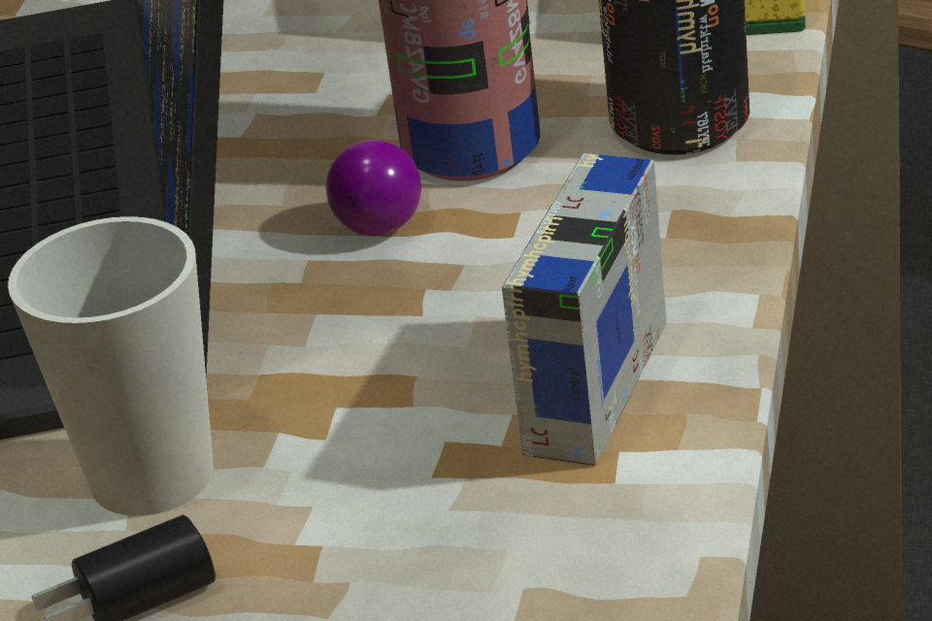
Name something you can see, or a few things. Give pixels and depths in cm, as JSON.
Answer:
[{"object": "box", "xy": [585, 308], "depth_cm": 80.1}, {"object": "cup", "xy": [123, 358], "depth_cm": 79.1}]

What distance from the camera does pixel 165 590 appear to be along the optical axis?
787 mm

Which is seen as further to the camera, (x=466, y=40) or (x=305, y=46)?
(x=305, y=46)

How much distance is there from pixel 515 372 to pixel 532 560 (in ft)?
0.23

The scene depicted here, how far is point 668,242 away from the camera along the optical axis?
0.95 meters

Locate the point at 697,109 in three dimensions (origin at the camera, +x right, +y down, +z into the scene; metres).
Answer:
(0.098, -0.085, 0.983)

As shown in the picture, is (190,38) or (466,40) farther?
(466,40)

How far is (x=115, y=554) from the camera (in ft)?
2.59

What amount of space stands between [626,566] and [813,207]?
0.90m

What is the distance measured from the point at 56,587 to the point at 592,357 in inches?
7.89

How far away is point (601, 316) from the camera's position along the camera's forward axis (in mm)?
819

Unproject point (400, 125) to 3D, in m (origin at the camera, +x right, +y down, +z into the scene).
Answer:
(-0.028, -0.080, 1.002)

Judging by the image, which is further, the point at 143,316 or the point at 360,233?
the point at 360,233

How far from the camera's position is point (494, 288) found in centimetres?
93.4

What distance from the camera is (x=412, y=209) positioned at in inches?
37.88

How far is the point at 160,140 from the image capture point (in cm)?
98.9

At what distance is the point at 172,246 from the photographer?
82.4 cm

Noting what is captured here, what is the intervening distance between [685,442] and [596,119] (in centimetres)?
23.7
